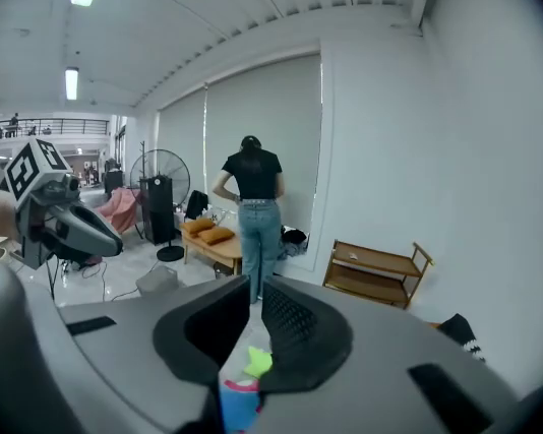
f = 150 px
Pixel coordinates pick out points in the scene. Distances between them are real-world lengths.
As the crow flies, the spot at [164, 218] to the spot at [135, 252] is 0.71 m.
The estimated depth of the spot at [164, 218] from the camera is 2.16 m.
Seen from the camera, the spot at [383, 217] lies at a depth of 1.16 m.
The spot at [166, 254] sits 1.92 m from the camera.
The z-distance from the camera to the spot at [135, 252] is 1.83 m.
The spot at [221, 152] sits 1.98 m from the camera.
